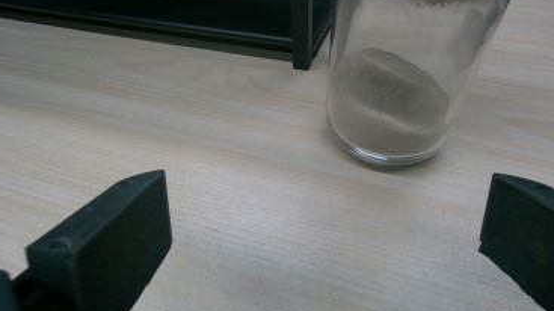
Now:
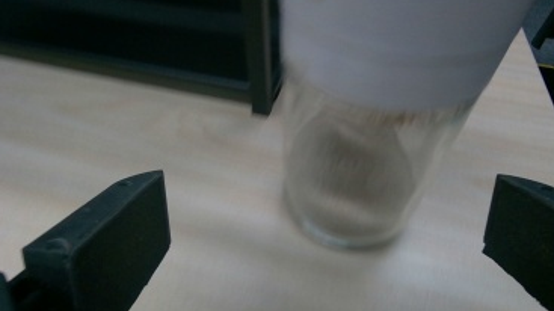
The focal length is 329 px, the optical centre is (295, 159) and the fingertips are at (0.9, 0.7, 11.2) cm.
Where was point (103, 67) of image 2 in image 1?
[160, 30]
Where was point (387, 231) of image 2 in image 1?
[425, 149]
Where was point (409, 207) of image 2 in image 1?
[446, 124]
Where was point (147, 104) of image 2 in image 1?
[199, 61]
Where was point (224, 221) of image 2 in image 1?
[269, 148]
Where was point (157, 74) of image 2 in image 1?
[208, 35]
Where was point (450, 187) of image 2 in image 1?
[486, 125]
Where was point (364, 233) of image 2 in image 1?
[403, 148]
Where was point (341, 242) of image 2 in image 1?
[381, 158]
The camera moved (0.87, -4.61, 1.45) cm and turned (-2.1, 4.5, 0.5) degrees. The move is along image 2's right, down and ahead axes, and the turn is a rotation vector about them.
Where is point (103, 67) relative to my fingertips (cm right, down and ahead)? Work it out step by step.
In image 1: (160, 30)
Lens distortion: small
Without the rotation = (160, 30) rotated by (2.1, -4.5, -0.5) degrees = (125, 12)
Disparity in y = 12 - 67 = -55 px
Pixels from centre = 12 - 159 = -147 px
Depth = (focal length * move down - pixels from centre * move ahead) / disparity = (329 * (-4.61) - (-147) * 1.45) / (-55) = (-1516.69 - (-213.15)) / (-55) = -1303.54 / (-55) = 23.7 cm
Right of the camera ~ -13.9 cm
Down from the camera ~ -6.8 cm
Offset = (right, down, depth) - fingertips = (-13.9, -6.8, 23.7) - (0.9, 0.7, 11.2) = (-14.8, -7.5, 12.5) cm
Would closing now pinch that exact spot? no
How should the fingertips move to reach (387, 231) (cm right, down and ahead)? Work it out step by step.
In image 1: (425, 149)
Lens distortion: small
Without the rotation = (425, 149) rotated by (2.1, -4.5, -0.5) degrees = (396, 136)
Disparity in y = 136 - 231 = -95 px
Pixels from centre = 136 - 159 = -23 px
Depth = (focal length * move down - pixels from centre * move ahead) / disparity = (329 * (-4.61) - (-23) * 1.45) / (-95) = (-1516.69 - (-33.35)) / (-95) = -1483.34 / (-95) = 15.6 cm
Right of the camera = (x - centre x) * depth / focal length = (387 - 295) * 15.6 / 329 = 4.4 cm
Down from the camera = (y - centre y) * depth / focal length = (231 - 159) * 15.6 / 329 = 3.4 cm
Offset = (right, down, depth) - fingertips = (4.4, 3.4, 15.6) - (0.9, 0.7, 11.2) = (3.5, 2.7, 4.4) cm
Would closing now pinch that exact spot? no
